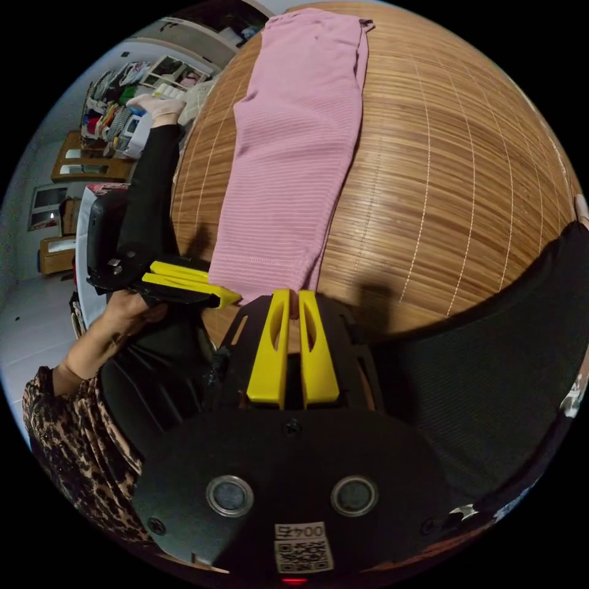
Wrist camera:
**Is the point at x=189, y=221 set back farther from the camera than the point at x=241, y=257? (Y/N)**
Y

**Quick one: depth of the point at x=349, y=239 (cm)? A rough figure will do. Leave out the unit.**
18

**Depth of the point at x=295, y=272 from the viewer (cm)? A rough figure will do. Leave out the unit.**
19

